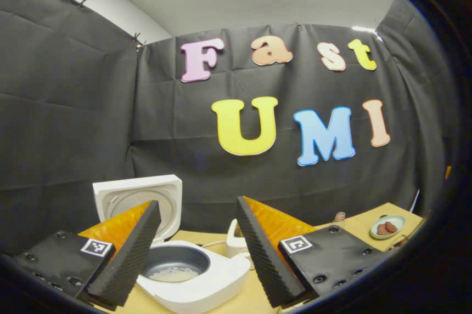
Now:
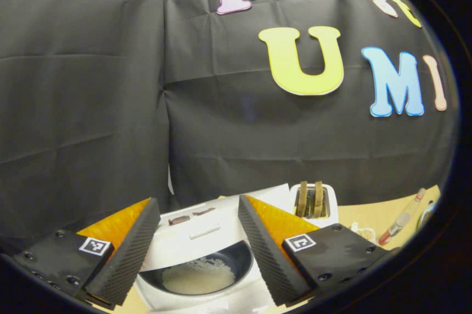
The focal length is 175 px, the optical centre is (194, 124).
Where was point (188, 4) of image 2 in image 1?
[158, 66]
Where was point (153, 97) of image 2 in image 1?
[122, 151]
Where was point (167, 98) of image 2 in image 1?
[133, 153]
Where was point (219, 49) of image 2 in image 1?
[179, 114]
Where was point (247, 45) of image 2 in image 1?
[201, 114]
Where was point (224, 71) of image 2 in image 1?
[182, 134]
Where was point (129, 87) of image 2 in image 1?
[103, 140]
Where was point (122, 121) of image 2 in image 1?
[96, 169]
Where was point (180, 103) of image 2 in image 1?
[144, 158]
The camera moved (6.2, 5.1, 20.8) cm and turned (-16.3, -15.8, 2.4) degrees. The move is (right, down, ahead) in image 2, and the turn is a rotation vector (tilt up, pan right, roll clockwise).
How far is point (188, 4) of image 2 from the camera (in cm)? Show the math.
In image 1: (158, 66)
Lens distortion: too large to triangulate
Depth by eye ~ 84.4 cm
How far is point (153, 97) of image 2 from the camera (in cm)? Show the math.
In image 1: (122, 151)
Lens distortion: too large to triangulate
Depth by eye ~ 90.9 cm
